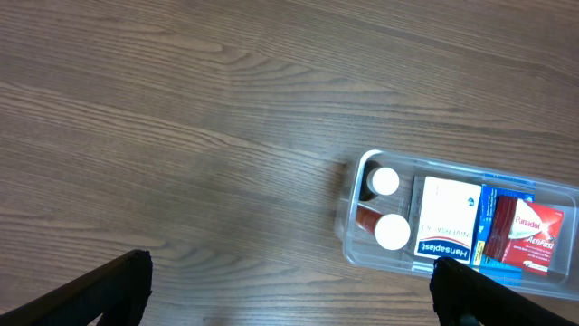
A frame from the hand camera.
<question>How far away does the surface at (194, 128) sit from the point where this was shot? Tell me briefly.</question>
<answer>The surface at (194, 128) sits about 0.406m away.</answer>
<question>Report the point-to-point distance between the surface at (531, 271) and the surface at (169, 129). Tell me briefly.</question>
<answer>Roughly 0.506m in a straight line.</answer>
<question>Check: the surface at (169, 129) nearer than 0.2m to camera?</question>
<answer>No.</answer>
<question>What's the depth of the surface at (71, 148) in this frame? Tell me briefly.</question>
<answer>It's about 0.390m away.</answer>
